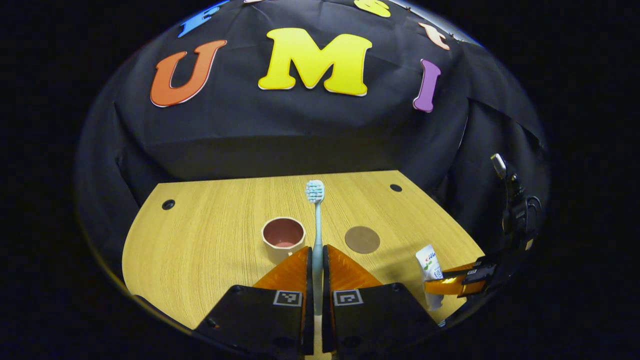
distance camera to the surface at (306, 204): 50.6 centimetres
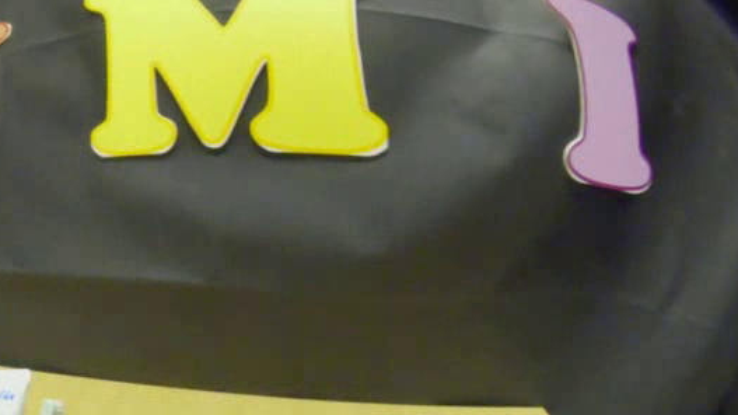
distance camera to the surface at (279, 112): 51.9 centimetres
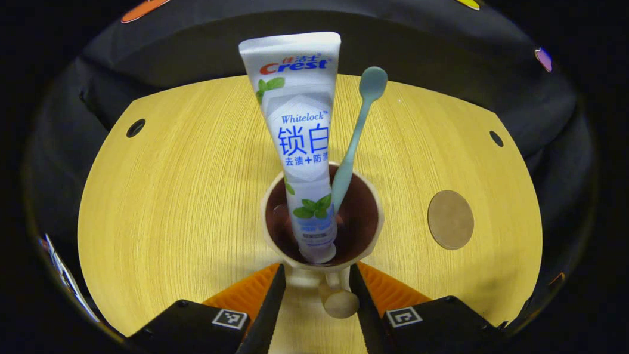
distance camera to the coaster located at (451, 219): 20.7 centimetres
